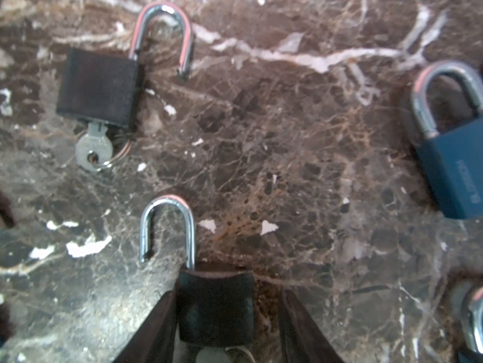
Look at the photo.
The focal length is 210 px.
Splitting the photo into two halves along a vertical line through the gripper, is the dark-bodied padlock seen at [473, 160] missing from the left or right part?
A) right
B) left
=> B) left
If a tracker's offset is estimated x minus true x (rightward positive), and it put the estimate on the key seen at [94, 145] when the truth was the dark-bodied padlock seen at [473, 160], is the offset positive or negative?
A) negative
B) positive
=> A) negative
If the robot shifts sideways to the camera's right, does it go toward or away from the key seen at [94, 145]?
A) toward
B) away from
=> B) away from
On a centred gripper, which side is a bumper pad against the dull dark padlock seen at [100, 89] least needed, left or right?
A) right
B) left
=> A) right
